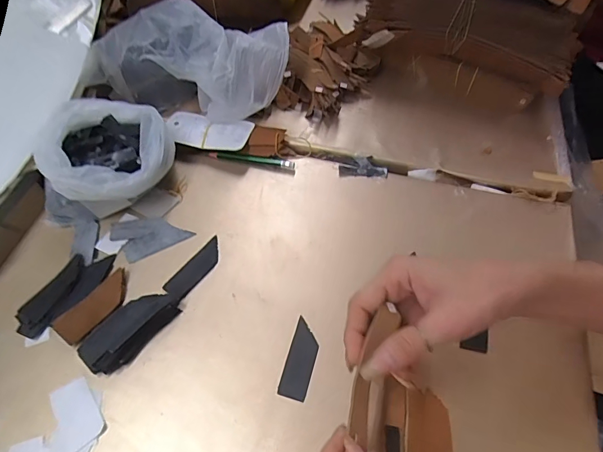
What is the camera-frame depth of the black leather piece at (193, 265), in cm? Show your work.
Opposite edges: (165, 291), (217, 240)
True size parallel to the image plane ≈ 6.9 cm
Size in pixels = √((217 − 165)² + (291 − 240)²) = 73 px
Focal length ≈ 410 px
Depth = focal length × true size / size in pixels = 410 × 6.9 / 73 = 38.8 cm
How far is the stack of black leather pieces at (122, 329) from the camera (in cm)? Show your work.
Opposite edges: (87, 367), (169, 295)
True size parallel to the image plane ≈ 9.0 cm
Size in pixels = √((169 − 87)² + (367 − 295)²) = 109 px
Depth = focal length × true size / size in pixels = 410 × 9.0 / 109 = 33.9 cm
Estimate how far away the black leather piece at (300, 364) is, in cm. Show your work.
Opposite edges: (303, 317), (280, 395)
True size parallel to the image plane ≈ 6.7 cm
Size in pixels = √((303 − 280)² + (395 − 317)²) = 81 px
Depth = focal length × true size / size in pixels = 410 × 6.7 / 81 = 33.9 cm
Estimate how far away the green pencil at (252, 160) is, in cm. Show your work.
Opposite edges: (209, 152), (295, 166)
True size parallel to the image plane ≈ 9.8 cm
Size in pixels = √((295 − 209)² + (166 − 152)²) = 87 px
Depth = focal length × true size / size in pixels = 410 × 9.8 / 87 = 46.2 cm
